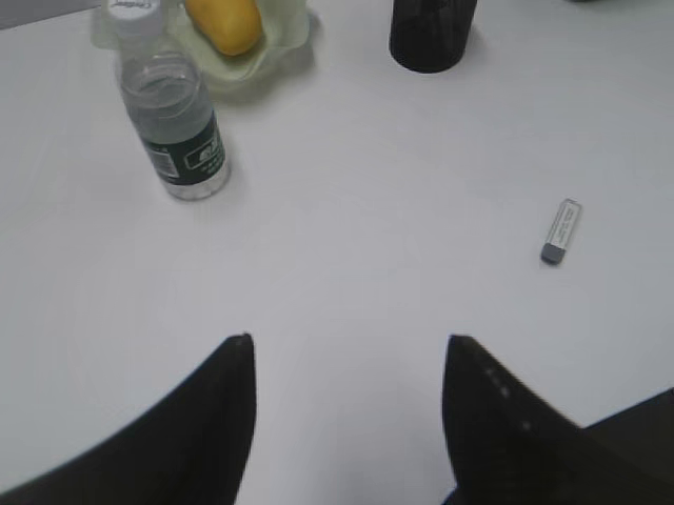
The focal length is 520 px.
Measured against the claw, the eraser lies right.
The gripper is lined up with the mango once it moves 11.0 centimeters left and 8.3 centimeters up.
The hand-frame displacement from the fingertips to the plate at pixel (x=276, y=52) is 6.0 centimeters left, 5.9 centimeters up and 40.3 centimeters forward.
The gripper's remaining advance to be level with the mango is 42.2 centimeters.
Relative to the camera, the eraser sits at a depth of 41.4 centimeters.
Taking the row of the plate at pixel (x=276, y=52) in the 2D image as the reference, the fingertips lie below it.
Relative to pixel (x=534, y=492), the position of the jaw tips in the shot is higher.
